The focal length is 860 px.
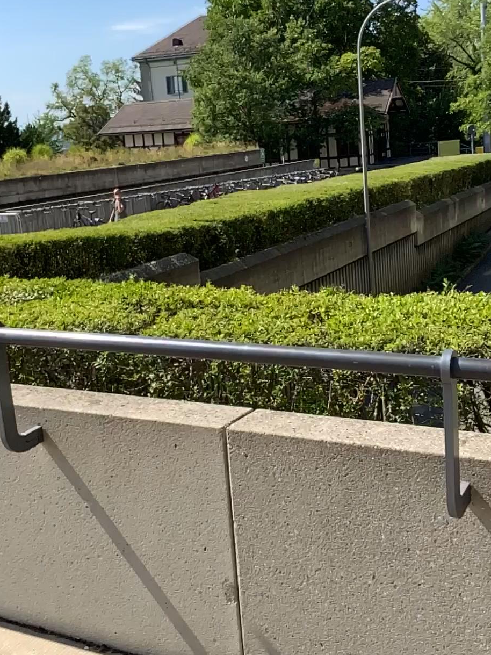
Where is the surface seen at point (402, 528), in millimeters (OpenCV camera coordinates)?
(397, 509, 2188)

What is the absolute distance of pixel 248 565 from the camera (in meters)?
2.45

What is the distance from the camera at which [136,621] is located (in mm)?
2723

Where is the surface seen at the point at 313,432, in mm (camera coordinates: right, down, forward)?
(179, 276, 2271)

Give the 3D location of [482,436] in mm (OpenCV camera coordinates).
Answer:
(574, 264, 2074)

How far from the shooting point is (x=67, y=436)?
268 centimetres

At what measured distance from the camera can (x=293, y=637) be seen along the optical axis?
8.01ft

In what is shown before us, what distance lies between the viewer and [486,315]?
326 cm

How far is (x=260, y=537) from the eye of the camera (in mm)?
2402

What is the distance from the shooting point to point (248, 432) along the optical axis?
2.37 metres

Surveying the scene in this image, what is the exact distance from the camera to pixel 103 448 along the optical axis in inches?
103

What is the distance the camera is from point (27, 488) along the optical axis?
2.82m
